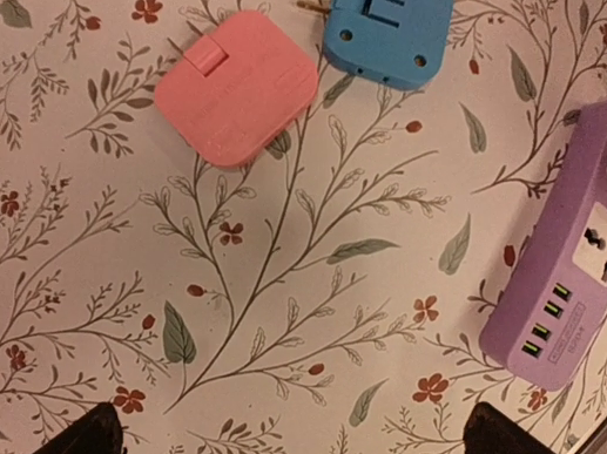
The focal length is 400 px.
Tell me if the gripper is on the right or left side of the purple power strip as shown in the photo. left
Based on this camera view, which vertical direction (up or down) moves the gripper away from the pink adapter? down
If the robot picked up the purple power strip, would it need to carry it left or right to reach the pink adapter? left
